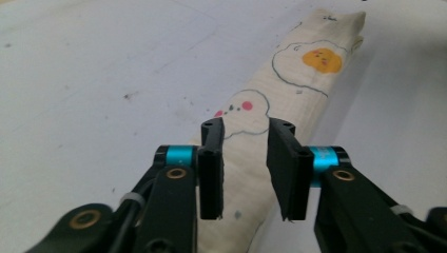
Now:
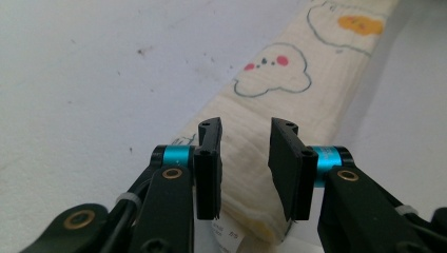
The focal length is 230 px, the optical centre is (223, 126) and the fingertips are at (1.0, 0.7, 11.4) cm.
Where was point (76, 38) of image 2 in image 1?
[69, 84]
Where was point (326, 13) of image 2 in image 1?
[290, 54]
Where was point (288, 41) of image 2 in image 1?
[253, 87]
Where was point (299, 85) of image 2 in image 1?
[261, 127]
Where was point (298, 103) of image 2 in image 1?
[259, 144]
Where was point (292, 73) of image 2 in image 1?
[255, 116]
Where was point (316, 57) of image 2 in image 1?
[278, 99]
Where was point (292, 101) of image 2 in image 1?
[253, 143]
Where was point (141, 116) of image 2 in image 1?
[125, 158]
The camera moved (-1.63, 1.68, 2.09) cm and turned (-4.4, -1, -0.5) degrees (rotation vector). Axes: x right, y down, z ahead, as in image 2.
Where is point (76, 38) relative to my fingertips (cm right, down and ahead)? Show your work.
In image 1: (69, 84)
Lens distortion: small
Without the rotation = (69, 84) rotated by (4.4, 1, 0.5) degrees = (73, 65)
Shift in y = 65 - 38 = 27 px
Pixels from centre = 65 - 126 = -61 px
Depth = (focal length * move down - pixels from centre * move ahead) / shift = (230 * 1.68 - (-61) * 2.09) / 27 = (386.4 - (-127.49)) / 27 = 513.89 / 27 = 19.0 cm
Right of the camera ~ -12.3 cm
Down from the camera ~ -7.4 cm
Offset = (right, down, depth) - fingertips = (-12.3, -7.4, 19.0) - (1.0, 0.7, 11.4) = (-13.3, -8.1, 7.6) cm
Between the fingers? no
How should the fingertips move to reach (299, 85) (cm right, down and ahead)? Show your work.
In image 1: (261, 127)
Lens distortion: small
Without the rotation = (261, 127) rotated by (4.4, 1, 0.5) degrees = (265, 110)
Shift in x = 265 - 299 = -34 px
Pixels from centre = 265 - 223 = 42 px
Depth = (focal length * move right - pixels from centre * move ahead) / shift = (230 * (-1.63) - 42 * 2.09) / (-34) = (-374.9 - 87.78) / (-34) = -462.68 / (-34) = 13.6 cm
Right of the camera = (x - centre x) * depth / focal length = (299 - 223) * 13.6 / 230 = 4.5 cm
Down from the camera = (y - centre y) * depth / focal length = (85 - 126) * 13.6 / 230 = -2.4 cm
Offset = (right, down, depth) - fingertips = (4.5, -2.4, 13.6) - (1.0, 0.7, 11.4) = (3.5, -3.1, 2.2) cm
Between the fingers? no
